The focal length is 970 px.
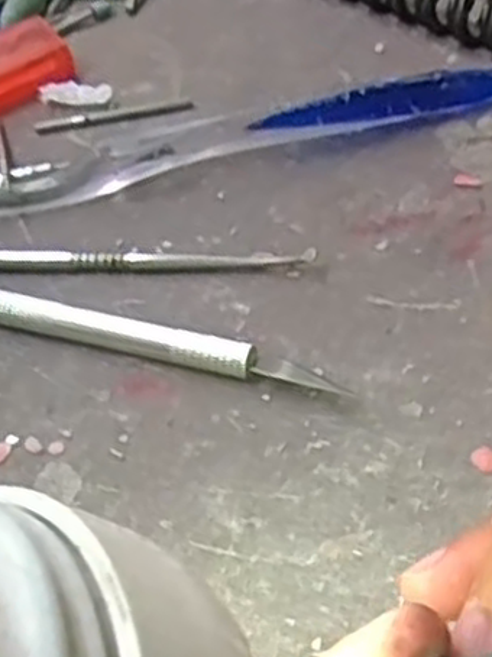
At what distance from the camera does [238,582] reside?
0.623 feet

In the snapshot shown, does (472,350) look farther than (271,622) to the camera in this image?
Yes

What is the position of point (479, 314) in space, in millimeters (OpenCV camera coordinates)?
(55, -3, 229)

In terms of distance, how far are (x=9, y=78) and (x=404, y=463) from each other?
169 mm

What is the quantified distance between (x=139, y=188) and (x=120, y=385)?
0.065 meters

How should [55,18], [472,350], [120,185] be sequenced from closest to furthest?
1. [472,350]
2. [120,185]
3. [55,18]

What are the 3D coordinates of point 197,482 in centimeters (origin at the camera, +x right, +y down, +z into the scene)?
(-1.1, 3.3, 20.7)

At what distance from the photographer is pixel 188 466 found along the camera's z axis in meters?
0.210

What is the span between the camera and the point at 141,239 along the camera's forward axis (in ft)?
0.848

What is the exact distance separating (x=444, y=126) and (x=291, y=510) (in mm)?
124

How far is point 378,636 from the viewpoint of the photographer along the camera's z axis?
0.117 m

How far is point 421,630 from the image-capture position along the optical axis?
0.386 ft

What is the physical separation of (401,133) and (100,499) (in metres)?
0.133

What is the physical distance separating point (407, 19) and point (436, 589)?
20.8cm

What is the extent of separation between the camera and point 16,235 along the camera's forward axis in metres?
0.265

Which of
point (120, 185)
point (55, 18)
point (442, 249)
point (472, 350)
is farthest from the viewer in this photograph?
point (55, 18)

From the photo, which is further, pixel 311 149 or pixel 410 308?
pixel 311 149

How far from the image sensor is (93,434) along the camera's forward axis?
0.218 metres

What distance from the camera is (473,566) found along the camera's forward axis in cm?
13.8

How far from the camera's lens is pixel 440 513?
0.195 metres

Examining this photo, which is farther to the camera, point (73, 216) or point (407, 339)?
point (73, 216)

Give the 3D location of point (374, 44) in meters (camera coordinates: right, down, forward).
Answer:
(0.038, -0.081, 0.301)

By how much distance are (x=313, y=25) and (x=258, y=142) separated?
61 millimetres
